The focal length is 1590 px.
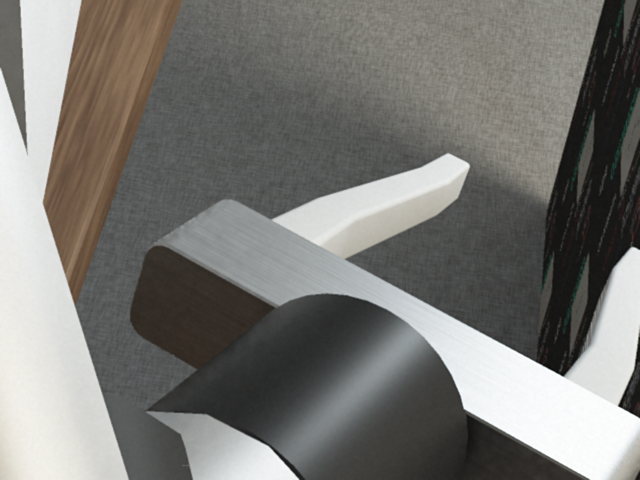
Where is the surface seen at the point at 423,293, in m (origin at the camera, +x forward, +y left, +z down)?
(1.600, -0.104, 0.054)

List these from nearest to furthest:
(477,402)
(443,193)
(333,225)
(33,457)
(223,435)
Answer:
1. (33,457)
2. (223,435)
3. (477,402)
4. (333,225)
5. (443,193)

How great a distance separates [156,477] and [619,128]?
99.2cm

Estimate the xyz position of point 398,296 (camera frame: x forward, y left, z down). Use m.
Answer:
(0.441, -0.022, 0.016)

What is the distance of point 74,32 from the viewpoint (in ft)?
2.600

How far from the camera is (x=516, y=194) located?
5.628 feet

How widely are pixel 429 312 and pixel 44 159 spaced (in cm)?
31.1

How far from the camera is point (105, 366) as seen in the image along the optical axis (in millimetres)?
1495

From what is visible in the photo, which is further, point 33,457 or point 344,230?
point 344,230

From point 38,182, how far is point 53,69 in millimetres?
57

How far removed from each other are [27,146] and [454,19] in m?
1.330

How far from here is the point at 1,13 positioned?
59.5 cm

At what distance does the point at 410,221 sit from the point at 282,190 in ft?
3.828

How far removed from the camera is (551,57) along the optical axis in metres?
1.889

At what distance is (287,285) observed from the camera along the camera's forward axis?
1.409 ft

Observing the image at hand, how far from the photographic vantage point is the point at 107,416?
0.298m

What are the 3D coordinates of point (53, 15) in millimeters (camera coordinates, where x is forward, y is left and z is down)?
(698, 117, -98)

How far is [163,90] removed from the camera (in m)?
1.780

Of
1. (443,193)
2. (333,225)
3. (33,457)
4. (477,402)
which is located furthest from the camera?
(443,193)

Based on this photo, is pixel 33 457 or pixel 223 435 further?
pixel 223 435

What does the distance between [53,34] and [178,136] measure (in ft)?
3.367

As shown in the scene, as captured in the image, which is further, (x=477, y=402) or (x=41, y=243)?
(x=477, y=402)

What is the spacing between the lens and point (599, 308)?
49.4 cm
